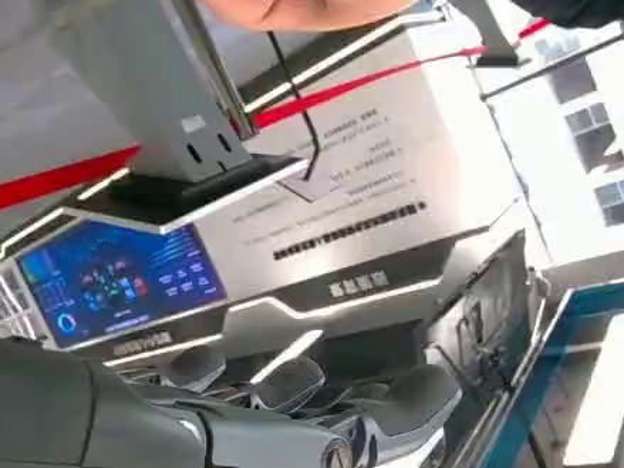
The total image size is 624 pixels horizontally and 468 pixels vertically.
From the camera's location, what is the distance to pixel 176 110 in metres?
1.34

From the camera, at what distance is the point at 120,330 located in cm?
828.2

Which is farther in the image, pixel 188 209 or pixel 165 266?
pixel 165 266

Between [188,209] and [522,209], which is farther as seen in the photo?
[522,209]

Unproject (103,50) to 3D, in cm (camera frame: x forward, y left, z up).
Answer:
(129.4, 44.8, 39.3)

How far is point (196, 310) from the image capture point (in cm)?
759.4

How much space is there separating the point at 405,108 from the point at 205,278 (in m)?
3.16

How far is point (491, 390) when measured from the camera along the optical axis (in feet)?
11.75

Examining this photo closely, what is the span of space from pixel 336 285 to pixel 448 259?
1.26m

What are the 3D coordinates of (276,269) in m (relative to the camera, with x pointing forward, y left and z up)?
(6.901, 0.409, -0.401)

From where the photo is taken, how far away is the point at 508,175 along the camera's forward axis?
19.981 ft

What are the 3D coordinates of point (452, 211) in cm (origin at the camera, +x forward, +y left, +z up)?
(586.8, -130.9, 21.1)

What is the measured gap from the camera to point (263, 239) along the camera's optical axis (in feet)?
22.51

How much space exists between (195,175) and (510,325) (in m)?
2.96

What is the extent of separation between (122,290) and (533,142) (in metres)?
5.31

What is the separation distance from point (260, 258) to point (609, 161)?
142.24 inches

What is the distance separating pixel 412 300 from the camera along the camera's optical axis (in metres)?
6.26

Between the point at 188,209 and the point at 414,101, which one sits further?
the point at 414,101

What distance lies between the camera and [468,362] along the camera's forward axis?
10.705 feet

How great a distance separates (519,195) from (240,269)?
3.12 meters

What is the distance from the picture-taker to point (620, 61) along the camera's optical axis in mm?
5468
